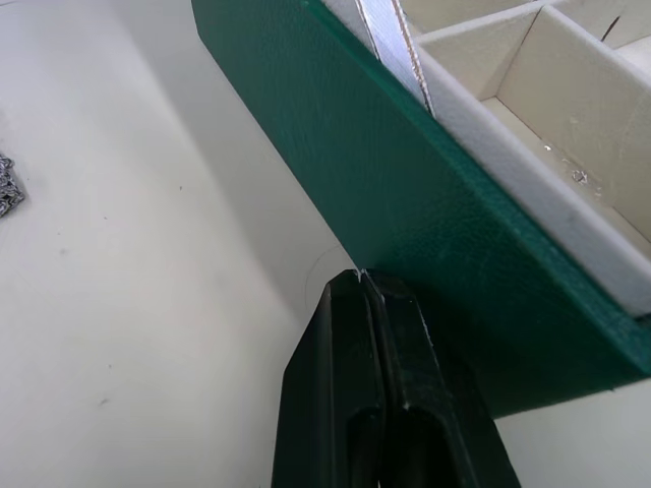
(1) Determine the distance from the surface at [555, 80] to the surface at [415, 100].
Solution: Roughly 9.6 cm.
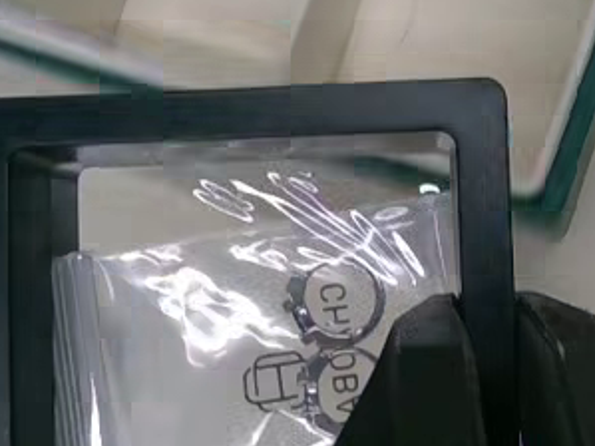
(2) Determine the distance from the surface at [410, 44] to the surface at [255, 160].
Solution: Roughly 15.6 cm.
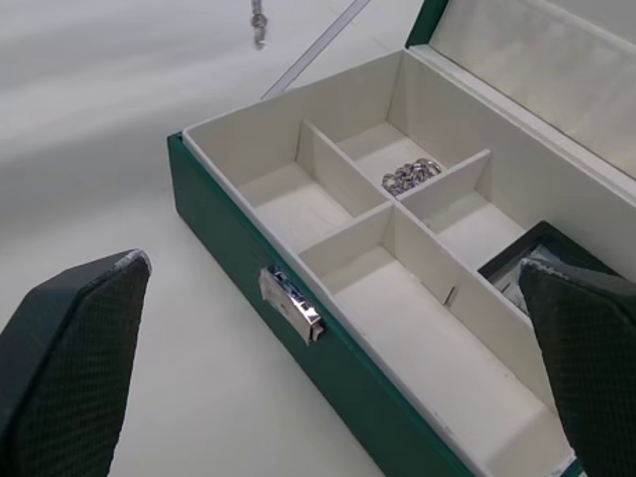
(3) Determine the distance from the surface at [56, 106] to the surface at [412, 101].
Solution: Roughly 24.1 cm.
